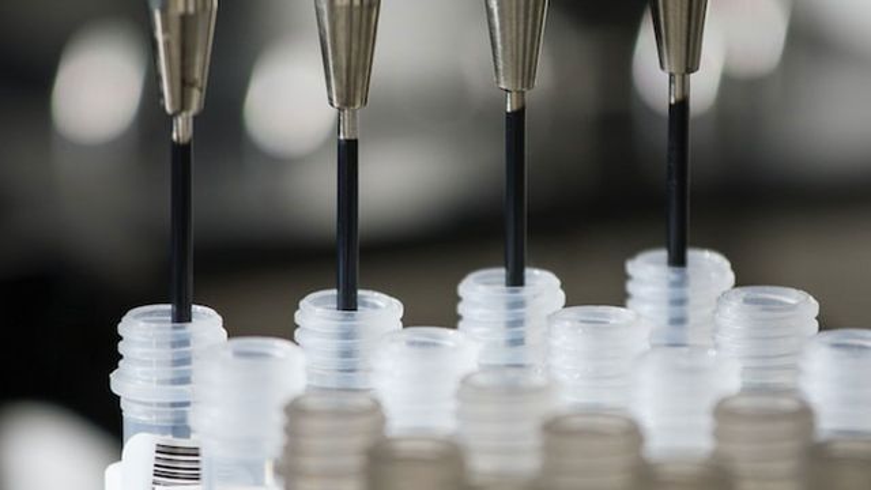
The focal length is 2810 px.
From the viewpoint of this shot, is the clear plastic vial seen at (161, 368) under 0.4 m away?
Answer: yes
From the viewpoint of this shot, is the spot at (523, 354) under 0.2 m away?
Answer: no
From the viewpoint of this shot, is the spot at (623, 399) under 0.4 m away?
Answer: yes
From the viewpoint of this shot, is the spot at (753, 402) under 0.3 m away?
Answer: yes
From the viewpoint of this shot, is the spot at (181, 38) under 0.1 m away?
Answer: no
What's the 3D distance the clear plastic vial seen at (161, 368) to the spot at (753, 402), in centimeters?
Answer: 6 cm
